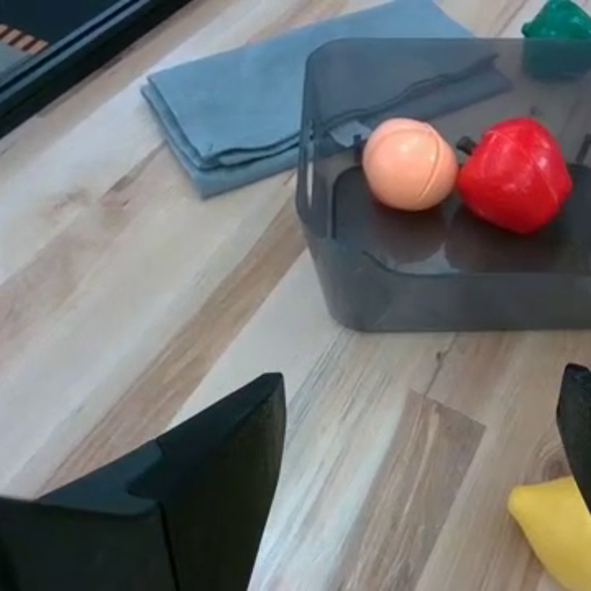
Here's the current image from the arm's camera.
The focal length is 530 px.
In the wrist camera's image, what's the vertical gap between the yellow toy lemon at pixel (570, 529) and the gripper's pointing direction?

9 cm down.

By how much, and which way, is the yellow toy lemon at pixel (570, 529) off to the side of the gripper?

From here, 6 cm right.

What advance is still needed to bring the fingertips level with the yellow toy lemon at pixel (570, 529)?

Something like 6 cm.

